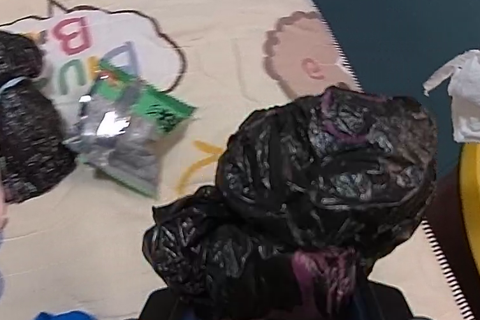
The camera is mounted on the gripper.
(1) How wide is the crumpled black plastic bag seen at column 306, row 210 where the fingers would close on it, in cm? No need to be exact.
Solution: Approximately 5 centimetres.
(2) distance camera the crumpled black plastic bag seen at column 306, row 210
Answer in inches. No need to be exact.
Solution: Approximately 3 inches.
